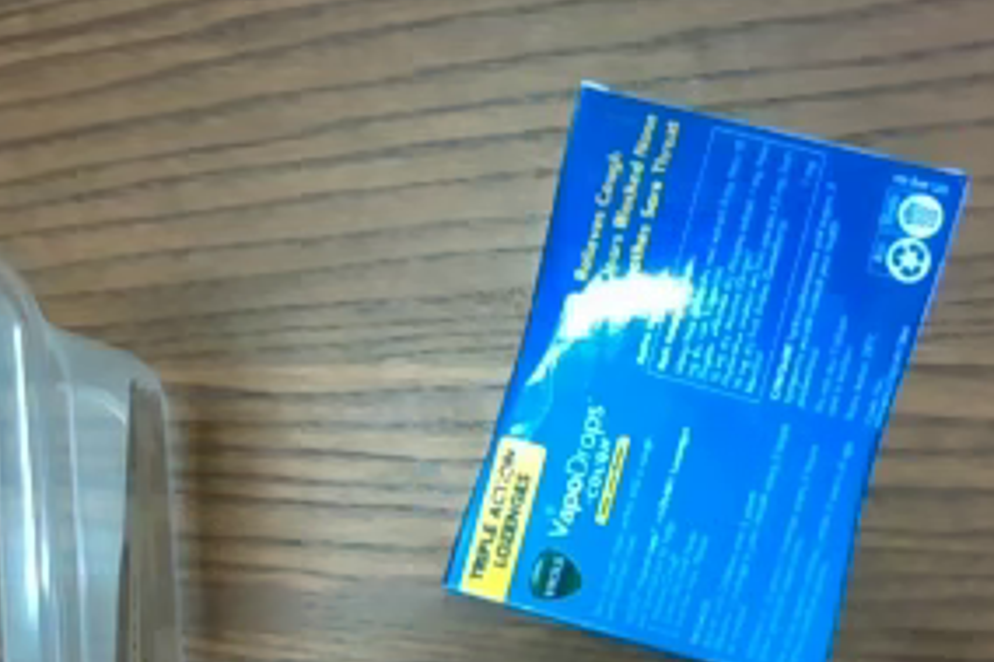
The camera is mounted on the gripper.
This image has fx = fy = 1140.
If the image were rotated by four quarter turns, would the blue box @ (x=743, y=243) sit on the right or left? Right
Which way should the blue box @ (x=743, y=243) slide to reach the farther side edge of the photo, left or right? Left
